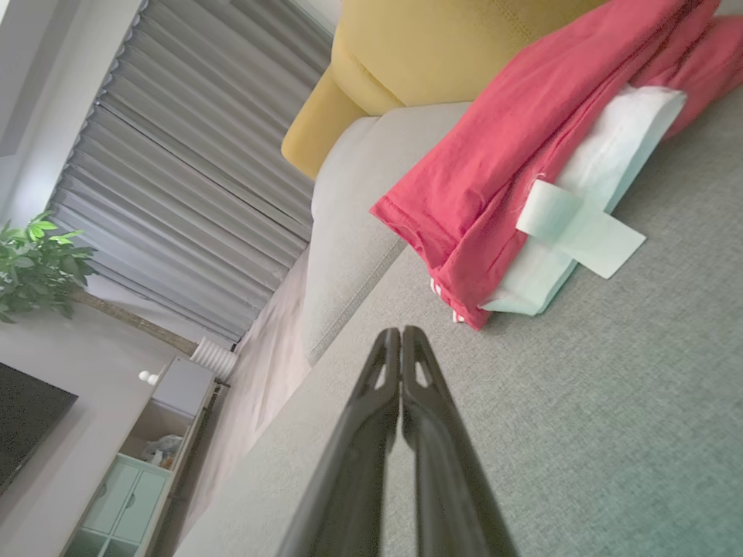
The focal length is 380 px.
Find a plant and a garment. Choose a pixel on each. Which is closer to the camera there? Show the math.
Plant: at (33, 262), depth: about 256.5 cm
Garment: at (521, 169), depth: about 20.5 cm
Comparison: 20.5 < 256.5
Answer: garment
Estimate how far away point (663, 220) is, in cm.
16.8
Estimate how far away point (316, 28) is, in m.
3.040
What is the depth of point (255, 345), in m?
3.121
